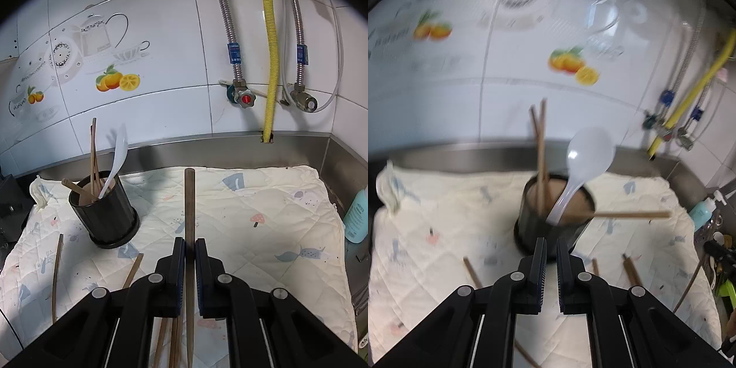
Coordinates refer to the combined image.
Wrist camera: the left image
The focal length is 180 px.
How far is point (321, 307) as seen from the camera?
157 mm

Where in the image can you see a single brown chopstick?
[189, 203]

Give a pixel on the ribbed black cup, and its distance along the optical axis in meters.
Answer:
[104, 215], 0.275 meters

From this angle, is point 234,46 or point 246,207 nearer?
point 234,46

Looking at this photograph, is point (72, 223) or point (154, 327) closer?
point (154, 327)

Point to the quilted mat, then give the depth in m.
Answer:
[275, 215], 0.311 m

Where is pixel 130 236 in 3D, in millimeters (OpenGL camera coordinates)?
(-103, -99, -323)

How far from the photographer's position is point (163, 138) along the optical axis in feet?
1.30

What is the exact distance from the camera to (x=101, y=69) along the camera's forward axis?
29.7cm

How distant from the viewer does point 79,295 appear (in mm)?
231

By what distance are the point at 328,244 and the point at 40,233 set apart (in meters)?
0.65

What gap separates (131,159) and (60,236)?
25.9cm

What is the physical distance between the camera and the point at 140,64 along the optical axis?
0.30 metres

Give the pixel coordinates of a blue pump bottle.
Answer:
(364,209)

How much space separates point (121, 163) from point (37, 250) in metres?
0.32

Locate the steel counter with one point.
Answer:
(354, 273)

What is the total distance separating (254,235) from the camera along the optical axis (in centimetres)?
29.1

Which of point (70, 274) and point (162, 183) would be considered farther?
point (162, 183)

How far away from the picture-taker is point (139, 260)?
28.5 cm

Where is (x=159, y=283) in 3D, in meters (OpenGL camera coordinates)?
(-0.011, -0.045, -0.072)

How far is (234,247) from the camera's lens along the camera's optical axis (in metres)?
0.28

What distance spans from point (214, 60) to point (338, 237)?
0.40 m
